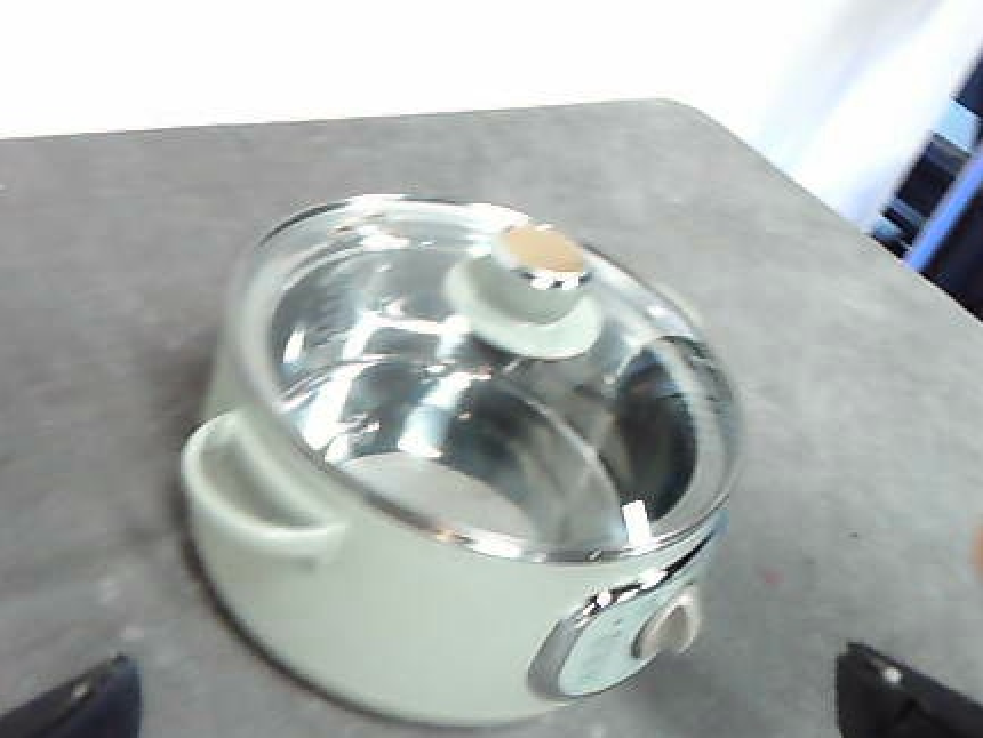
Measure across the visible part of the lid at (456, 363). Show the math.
Physical span ≈ 22.9 cm
Opposite edges: (255, 263), (723, 497)
Span in pixels = √((723 − 255)² + (497 − 263)²) = 523 px
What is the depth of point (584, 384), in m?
0.55
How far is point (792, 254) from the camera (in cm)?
93.3
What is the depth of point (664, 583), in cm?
42.1
